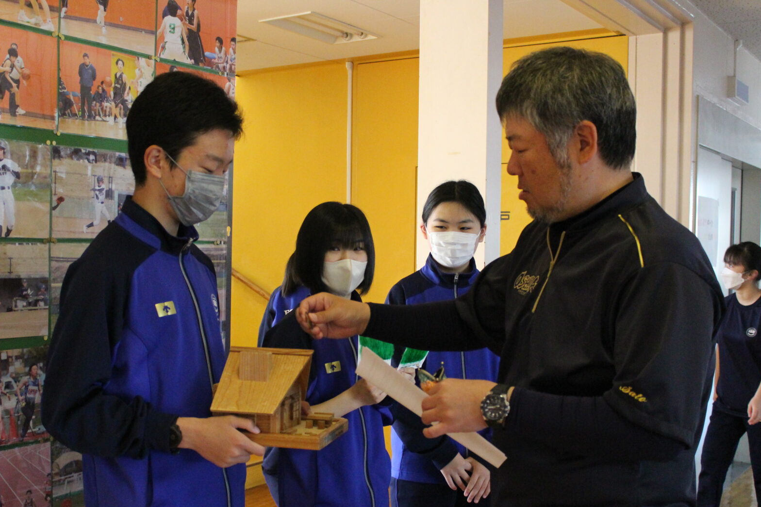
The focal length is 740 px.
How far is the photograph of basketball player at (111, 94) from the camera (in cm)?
190.1
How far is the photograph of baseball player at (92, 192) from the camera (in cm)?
188.6
